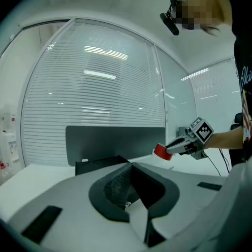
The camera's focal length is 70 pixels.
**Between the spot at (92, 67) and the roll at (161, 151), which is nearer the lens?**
I'd say the roll at (161, 151).

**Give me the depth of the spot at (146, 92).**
0.647 metres, roughly.

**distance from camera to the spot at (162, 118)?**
Roughly 0.722 metres.

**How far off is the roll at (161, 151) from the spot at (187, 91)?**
It's about 1.542 metres.

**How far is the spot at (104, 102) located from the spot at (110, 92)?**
Straight line: 0.092 metres.

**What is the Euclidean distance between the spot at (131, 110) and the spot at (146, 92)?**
The distance is about 0.255 metres.

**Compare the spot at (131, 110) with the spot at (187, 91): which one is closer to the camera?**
It looks like the spot at (131, 110) is nearer.

